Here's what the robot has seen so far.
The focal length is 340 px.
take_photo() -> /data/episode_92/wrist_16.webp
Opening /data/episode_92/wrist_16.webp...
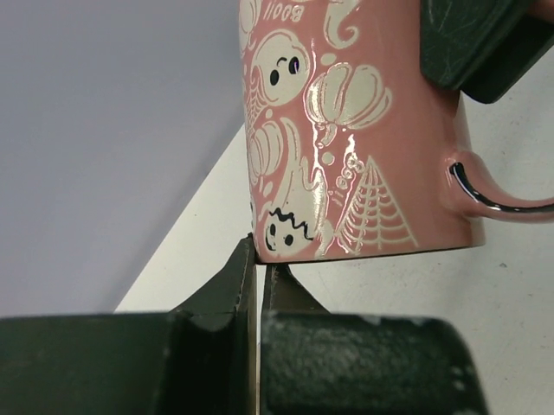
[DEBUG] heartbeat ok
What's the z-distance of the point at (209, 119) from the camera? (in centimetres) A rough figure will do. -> 62 centimeters
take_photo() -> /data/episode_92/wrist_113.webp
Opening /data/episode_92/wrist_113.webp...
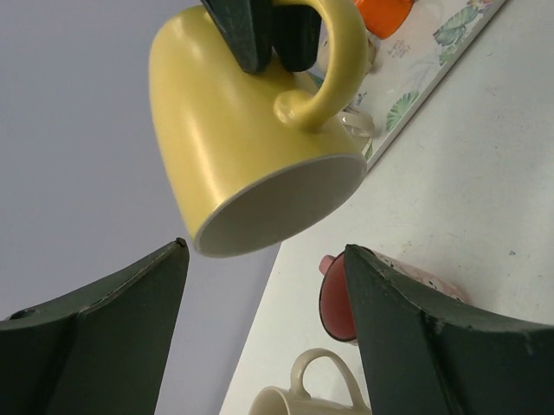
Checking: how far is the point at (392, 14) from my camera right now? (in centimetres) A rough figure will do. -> 59 centimeters
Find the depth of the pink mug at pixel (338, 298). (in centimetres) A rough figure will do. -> 34 centimeters
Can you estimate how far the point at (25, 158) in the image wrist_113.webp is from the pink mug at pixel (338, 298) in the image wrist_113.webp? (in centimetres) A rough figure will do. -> 55 centimeters
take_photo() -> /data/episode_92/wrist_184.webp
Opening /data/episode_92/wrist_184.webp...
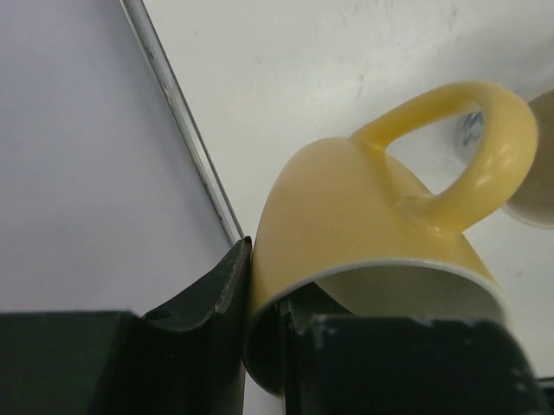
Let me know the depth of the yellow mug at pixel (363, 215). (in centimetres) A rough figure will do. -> 10 centimeters
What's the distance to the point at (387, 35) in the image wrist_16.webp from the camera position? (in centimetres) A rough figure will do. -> 10 centimeters
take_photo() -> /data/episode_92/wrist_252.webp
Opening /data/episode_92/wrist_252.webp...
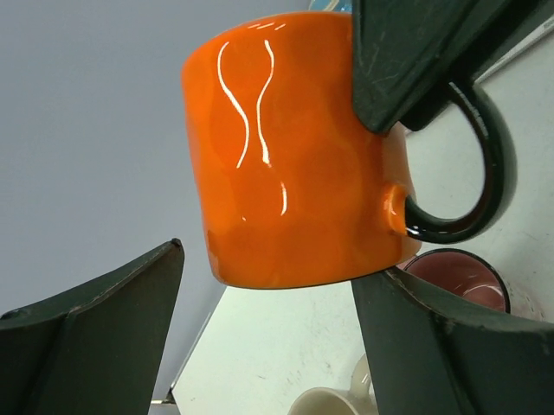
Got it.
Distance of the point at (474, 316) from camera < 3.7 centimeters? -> no
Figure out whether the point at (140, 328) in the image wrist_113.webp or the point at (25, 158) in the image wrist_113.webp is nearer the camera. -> the point at (140, 328) in the image wrist_113.webp
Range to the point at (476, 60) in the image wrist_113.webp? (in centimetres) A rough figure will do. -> 42 centimeters
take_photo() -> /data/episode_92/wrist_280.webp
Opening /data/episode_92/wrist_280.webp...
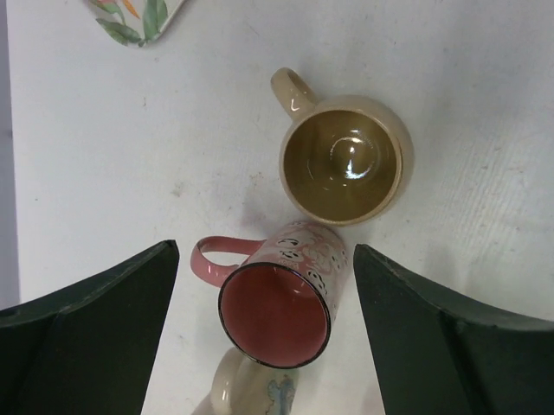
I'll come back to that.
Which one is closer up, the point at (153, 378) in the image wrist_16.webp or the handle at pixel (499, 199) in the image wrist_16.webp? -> the point at (153, 378) in the image wrist_16.webp
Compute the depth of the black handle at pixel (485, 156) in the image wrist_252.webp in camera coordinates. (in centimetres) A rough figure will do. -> 9 centimeters
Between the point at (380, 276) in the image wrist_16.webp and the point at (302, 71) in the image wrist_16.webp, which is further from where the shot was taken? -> the point at (380, 276) in the image wrist_16.webp
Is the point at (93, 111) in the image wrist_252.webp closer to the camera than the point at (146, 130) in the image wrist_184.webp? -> no
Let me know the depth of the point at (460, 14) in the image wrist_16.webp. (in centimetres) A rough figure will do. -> 9 centimeters
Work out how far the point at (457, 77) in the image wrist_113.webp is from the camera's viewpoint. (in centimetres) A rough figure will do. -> 44 centimeters
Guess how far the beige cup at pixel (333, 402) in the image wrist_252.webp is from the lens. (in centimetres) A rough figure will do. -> 30 centimeters
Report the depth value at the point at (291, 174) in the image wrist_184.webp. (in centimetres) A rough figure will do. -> 14 centimeters
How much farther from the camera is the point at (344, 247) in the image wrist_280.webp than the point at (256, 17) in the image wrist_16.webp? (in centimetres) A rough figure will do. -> 21 centimeters
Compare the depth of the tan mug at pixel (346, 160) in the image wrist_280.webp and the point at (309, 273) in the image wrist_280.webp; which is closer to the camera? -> the point at (309, 273) in the image wrist_280.webp
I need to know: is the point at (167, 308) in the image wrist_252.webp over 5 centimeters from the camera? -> yes
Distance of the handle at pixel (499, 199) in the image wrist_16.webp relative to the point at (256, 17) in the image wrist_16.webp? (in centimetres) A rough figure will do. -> 10 centimeters
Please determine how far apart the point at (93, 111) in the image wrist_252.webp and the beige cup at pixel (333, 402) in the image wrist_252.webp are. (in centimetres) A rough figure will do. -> 46 centimeters
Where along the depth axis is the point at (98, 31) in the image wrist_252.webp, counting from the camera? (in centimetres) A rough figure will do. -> 44 centimeters
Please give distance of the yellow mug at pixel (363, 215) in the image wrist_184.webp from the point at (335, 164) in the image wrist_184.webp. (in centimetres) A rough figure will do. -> 4 centimeters
